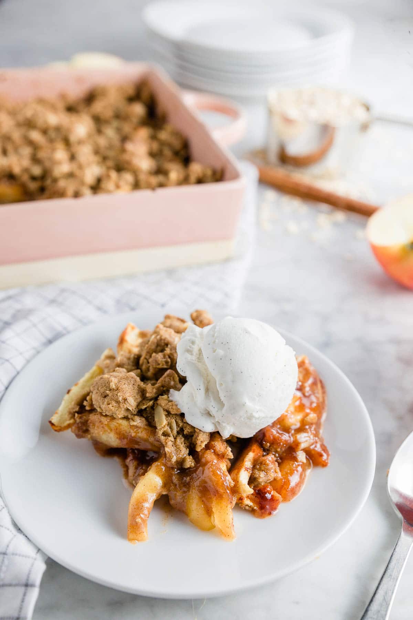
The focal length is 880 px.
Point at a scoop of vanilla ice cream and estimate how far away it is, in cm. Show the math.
Position in the image: (234, 375)
Edges: (171, 395), (295, 358)
Size in the image = sqrt((295 - 171)^2 + (395 - 358)^2) = 129 px
True size ≈ 5.4 cm
Depth = focal length * true size / size in the image = 880 * 5.4 / 129 = 36.8 cm
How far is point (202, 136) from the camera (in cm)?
54.9
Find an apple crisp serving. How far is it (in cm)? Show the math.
Position in the image: (181, 446)
Edges: (70, 389), (305, 478)
Size in the image = sqrt((305 - 70)^2 + (478 - 389)^2) = 251 px
True size ≈ 10.6 cm
Depth = focal length * true size / size in the image = 880 * 10.6 / 251 = 37.2 cm
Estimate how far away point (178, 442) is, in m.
0.36
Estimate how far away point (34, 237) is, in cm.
47.0
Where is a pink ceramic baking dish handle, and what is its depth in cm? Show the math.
Position in the image: (222, 108)
Edges: (184, 90), (243, 135)
Size in the image = sqrt((243 - 184)^2 + (135 - 90)^2) = 74 px
True size ≈ 5.1 cm
Depth = focal length * true size / size in the image = 880 * 5.1 / 74 = 60.6 cm
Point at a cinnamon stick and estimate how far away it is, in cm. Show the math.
Position in the image: (311, 189)
Edges: (254, 162), (374, 212)
Size in the image = sqrt((374 - 254)^2 + (212 - 162)^2) = 130 px
True size ≈ 9.1 cm
Depth = focal length * true size / size in the image = 880 * 9.1 / 130 = 61.6 cm
